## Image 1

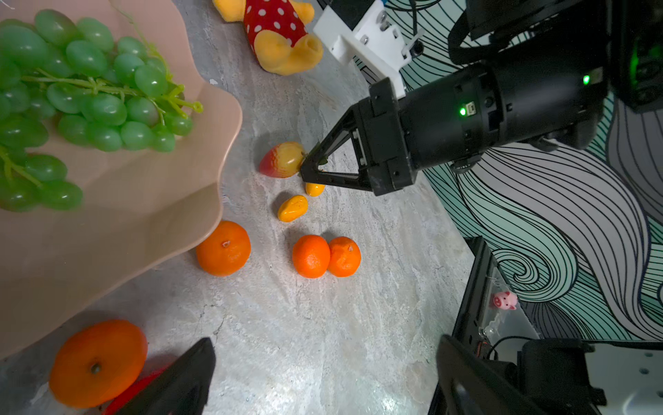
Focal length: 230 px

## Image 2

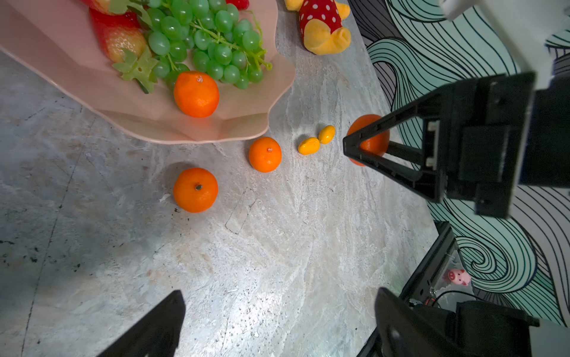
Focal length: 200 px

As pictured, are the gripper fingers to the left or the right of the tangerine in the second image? right
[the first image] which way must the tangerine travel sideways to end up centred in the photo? right
